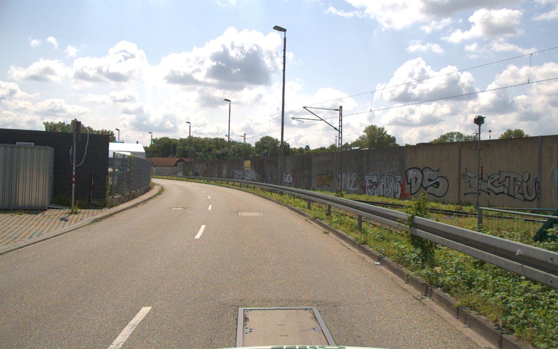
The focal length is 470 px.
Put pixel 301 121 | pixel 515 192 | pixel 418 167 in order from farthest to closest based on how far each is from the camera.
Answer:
pixel 301 121 > pixel 418 167 > pixel 515 192

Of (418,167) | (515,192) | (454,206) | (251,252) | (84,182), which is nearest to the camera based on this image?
(251,252)

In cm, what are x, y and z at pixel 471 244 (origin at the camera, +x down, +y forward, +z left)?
(88, 596, -238)

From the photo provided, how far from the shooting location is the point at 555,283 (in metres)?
4.21

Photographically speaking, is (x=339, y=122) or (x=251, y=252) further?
(x=339, y=122)

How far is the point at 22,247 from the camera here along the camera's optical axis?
994 cm

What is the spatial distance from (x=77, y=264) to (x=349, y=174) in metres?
38.2

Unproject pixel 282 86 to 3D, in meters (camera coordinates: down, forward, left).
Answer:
(-5.06, 29.26, 0.05)

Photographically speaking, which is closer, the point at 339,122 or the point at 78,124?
the point at 78,124

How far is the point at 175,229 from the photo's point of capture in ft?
43.2

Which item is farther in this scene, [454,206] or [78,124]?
[454,206]

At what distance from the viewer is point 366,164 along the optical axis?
41.8m

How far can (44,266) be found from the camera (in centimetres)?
789

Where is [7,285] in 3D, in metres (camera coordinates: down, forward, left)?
(1.51, 6.55, 3.86)

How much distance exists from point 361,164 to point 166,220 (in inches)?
1153

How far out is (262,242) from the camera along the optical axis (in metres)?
10.7

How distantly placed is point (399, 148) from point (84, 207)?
25.5m

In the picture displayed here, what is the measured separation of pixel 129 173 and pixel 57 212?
24.3ft

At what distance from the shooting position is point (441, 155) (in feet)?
107

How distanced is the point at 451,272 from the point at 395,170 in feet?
107

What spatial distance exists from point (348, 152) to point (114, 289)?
3973 cm

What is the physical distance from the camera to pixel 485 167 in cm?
2895

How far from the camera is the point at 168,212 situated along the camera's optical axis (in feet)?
62.0
